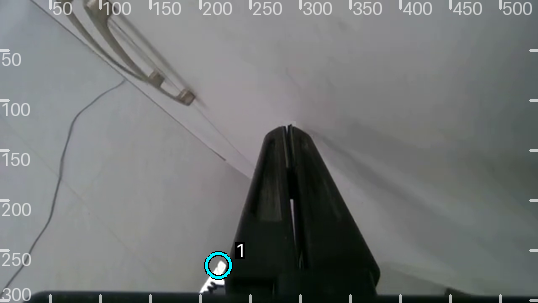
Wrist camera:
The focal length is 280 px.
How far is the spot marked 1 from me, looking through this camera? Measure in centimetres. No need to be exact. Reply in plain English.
The distance from the camera to the spot marked 1 is 73 cm.
